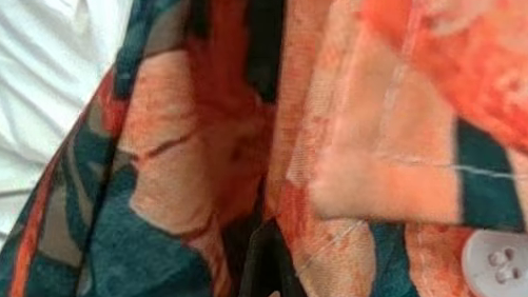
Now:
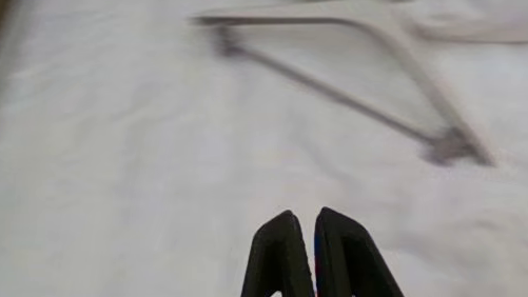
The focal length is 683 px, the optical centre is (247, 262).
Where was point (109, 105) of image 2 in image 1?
out of view
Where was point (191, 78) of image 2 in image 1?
out of view
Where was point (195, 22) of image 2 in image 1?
out of view
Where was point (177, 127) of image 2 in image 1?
out of view
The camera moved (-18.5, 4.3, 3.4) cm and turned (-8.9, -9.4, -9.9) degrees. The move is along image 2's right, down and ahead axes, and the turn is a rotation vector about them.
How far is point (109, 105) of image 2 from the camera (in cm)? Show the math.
In image 1: out of view, so can't triangulate
Estimated depth ≈ 87.0 cm
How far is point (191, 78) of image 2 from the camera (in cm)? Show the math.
In image 1: out of view, so can't triangulate
Estimated depth ≈ 89.8 cm
